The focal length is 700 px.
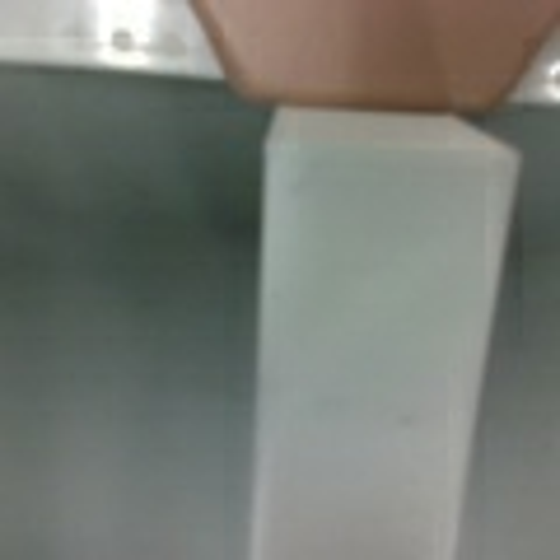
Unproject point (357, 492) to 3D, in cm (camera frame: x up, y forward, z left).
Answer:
(-1.7, 6.4, -0.5)

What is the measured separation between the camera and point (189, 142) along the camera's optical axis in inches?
5.15

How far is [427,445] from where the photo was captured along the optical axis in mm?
62

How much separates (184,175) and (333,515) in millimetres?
84

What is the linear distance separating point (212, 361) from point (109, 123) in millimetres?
50

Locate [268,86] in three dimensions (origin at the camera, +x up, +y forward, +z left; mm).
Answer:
(23, 76, 4)

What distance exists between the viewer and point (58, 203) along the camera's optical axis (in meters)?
0.14

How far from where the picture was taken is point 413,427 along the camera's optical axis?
0.06m

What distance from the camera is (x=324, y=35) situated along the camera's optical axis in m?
0.07

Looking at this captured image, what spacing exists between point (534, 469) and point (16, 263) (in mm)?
113

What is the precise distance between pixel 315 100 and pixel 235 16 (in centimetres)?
1.2

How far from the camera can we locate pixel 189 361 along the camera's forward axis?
144 mm

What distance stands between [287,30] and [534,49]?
2.6 cm

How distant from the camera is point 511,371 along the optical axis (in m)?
0.14

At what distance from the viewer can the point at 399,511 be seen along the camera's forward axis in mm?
64

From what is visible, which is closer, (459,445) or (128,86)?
(459,445)

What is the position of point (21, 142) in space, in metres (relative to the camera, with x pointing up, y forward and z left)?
(0.029, 0.132, 0.052)

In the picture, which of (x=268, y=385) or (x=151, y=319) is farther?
(x=151, y=319)

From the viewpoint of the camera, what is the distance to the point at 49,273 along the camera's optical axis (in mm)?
139

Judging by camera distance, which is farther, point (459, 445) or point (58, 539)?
point (58, 539)
